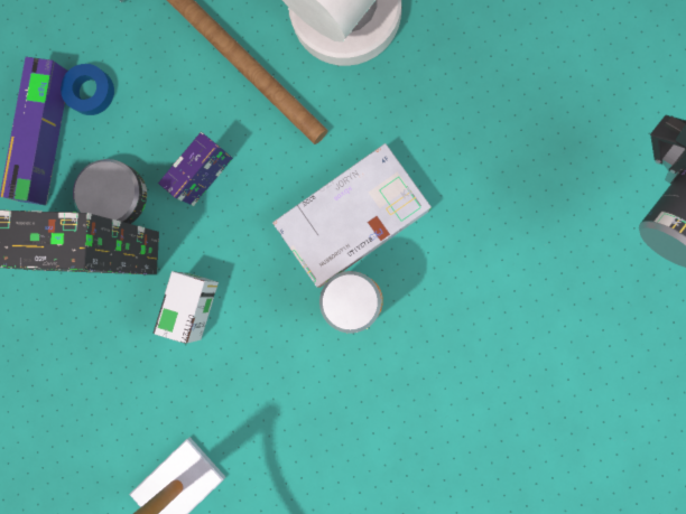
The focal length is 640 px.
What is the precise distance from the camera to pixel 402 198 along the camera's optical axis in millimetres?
769

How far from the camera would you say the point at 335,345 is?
804mm

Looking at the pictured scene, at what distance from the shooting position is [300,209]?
0.778 meters

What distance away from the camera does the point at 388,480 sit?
79.0cm

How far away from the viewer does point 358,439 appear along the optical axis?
79.5 centimetres

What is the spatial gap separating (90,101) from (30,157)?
4.01 inches

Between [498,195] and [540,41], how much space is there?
203mm

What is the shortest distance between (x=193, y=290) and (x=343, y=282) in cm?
19.1

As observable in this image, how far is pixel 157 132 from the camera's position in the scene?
0.838 meters

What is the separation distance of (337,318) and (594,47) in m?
0.473

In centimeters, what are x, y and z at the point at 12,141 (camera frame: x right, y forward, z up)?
(-40.9, 80.3, 14.3)

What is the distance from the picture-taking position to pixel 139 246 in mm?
767

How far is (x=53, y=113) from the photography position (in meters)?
0.826

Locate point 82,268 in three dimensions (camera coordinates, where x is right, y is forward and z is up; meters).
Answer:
(-0.255, 0.633, -0.011)

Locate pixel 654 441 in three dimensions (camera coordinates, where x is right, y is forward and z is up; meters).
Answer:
(0.372, 0.768, -0.221)

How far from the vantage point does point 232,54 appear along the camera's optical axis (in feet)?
2.657
